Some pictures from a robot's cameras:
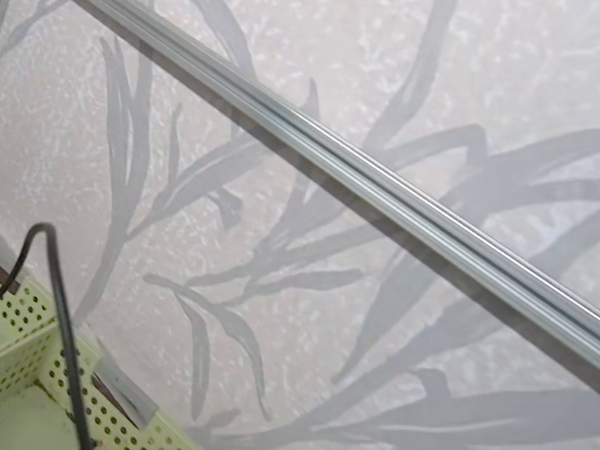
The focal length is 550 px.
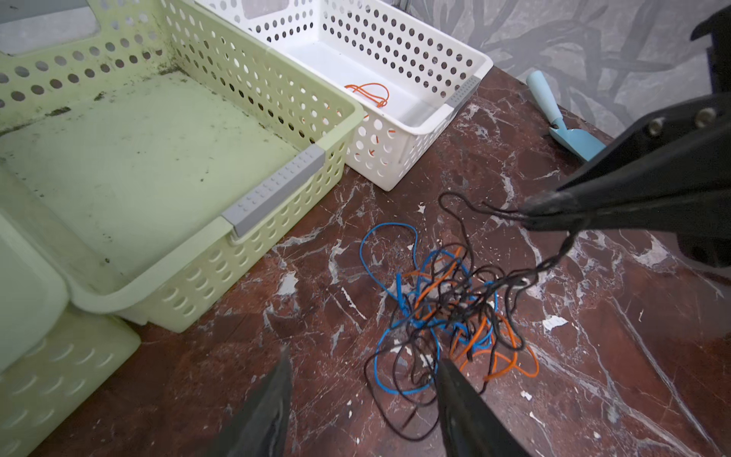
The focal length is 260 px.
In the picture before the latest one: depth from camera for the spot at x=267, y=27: 61.3 centimetres
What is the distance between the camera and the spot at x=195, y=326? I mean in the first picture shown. 67.3 centimetres
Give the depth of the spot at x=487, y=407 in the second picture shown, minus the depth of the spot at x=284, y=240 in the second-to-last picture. -55.6 centimetres
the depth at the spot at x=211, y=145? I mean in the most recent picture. 27.2 centimetres
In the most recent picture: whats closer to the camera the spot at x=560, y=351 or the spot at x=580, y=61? the spot at x=560, y=351
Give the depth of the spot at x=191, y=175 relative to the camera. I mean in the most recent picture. 24.7 centimetres
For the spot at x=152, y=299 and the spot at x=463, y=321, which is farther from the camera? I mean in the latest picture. the spot at x=463, y=321
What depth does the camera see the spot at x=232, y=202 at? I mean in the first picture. 64.4 centimetres
